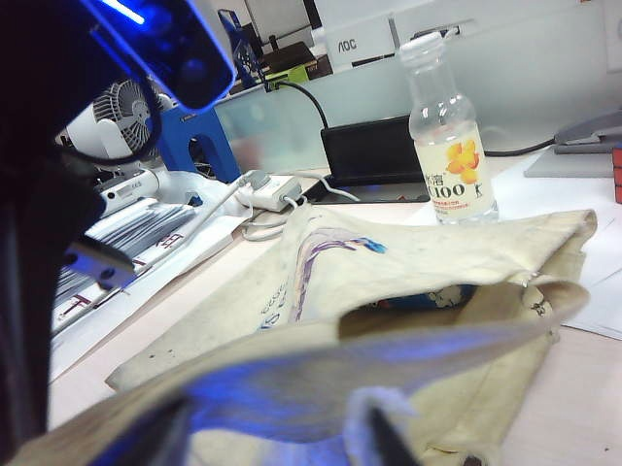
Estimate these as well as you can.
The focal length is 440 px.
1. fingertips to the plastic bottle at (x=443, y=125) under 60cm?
yes
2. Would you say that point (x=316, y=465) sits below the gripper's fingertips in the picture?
yes
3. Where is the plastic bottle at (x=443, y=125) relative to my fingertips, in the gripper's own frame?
right 12.5cm, then down 5.6cm, then forward 36.3cm
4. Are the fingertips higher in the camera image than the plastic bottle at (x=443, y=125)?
no
